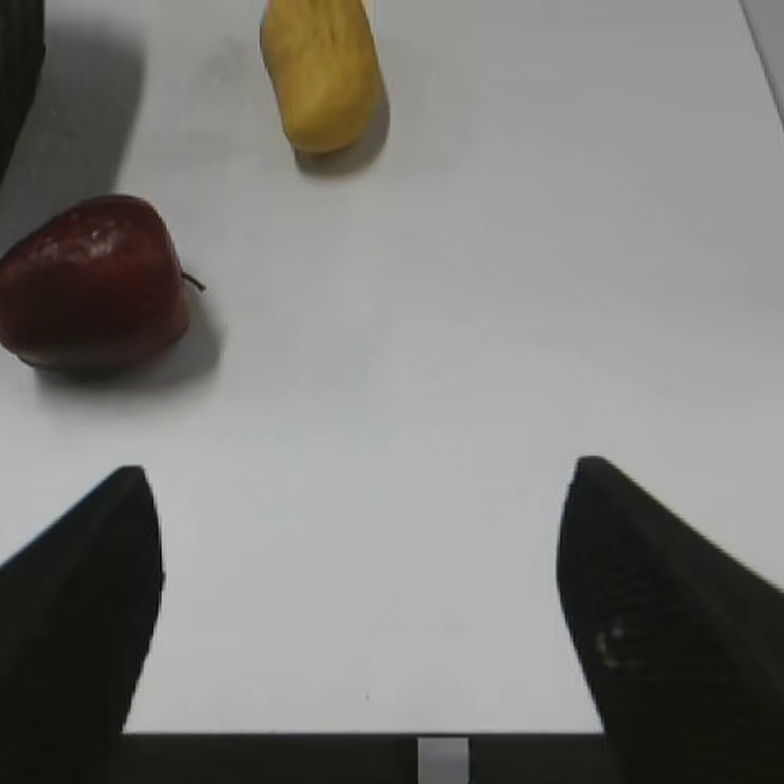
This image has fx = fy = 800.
Please provide the camera-relative position of the red apple as an (x, y, z) triple in meters, using the convention x right, y up, z backward.
Answer:
(-0.108, 0.030, -0.308)
